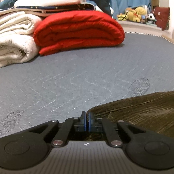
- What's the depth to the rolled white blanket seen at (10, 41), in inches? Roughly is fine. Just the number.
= 19
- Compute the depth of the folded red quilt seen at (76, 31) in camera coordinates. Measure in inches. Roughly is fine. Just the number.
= 21
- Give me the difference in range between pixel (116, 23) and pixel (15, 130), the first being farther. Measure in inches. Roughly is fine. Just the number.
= 12
